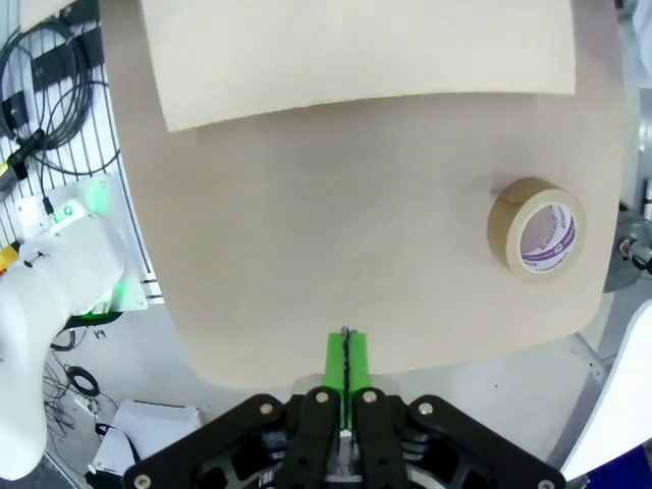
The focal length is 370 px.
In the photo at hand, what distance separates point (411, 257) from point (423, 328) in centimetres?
10.2

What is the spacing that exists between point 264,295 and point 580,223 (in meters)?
0.360

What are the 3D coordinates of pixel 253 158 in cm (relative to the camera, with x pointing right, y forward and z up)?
(-6.3, 36.0, 9.8)

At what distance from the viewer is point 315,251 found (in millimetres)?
401

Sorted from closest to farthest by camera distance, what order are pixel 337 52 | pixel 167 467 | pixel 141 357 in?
pixel 167 467, pixel 337 52, pixel 141 357

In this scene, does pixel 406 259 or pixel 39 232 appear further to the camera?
pixel 39 232

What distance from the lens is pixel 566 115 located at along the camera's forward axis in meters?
0.312

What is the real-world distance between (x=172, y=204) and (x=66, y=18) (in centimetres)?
37.8

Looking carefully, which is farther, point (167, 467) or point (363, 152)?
point (363, 152)

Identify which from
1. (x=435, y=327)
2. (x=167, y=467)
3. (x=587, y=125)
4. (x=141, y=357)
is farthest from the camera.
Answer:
(x=141, y=357)

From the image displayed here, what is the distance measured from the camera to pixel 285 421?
0.098m

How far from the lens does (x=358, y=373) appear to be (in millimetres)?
116

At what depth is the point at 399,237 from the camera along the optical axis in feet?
1.276

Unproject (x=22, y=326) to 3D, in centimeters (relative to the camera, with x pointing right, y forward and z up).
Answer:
(-34.8, 33.5, -8.4)

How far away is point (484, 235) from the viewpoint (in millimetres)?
382

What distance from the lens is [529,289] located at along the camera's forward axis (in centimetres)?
40.9

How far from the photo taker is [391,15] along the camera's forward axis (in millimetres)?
214

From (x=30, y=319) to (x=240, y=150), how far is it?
32.7cm

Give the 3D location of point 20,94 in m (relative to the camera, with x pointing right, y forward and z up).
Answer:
(-0.488, 0.425, 0.267)

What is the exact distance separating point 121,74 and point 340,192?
269mm

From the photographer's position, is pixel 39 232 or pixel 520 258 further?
pixel 39 232

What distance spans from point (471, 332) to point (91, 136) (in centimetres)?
60.8

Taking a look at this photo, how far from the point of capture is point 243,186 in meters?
0.373
